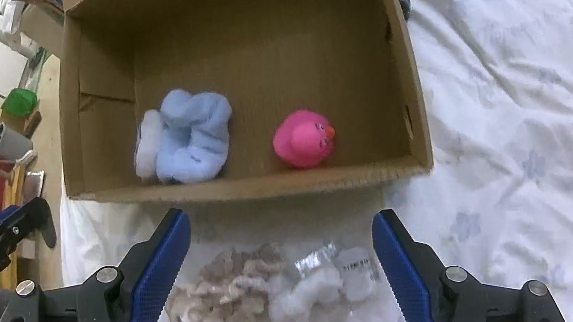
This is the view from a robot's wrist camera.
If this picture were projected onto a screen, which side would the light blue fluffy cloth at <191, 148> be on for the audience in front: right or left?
Left.
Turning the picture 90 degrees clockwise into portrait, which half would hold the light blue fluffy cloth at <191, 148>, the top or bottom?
Top.
